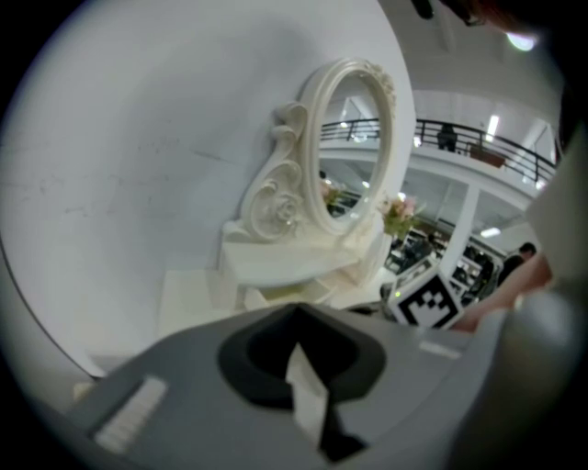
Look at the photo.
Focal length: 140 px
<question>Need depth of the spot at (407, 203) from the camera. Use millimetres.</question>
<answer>352</answer>
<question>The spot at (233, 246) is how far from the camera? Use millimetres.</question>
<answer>271</answer>
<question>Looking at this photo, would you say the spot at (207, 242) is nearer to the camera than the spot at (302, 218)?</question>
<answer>yes</answer>
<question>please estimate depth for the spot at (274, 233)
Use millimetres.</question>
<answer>329</answer>
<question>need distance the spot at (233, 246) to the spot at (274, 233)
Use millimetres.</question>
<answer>100</answer>
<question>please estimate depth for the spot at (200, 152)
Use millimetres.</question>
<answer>201</answer>
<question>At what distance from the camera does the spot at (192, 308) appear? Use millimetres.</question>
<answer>204</answer>
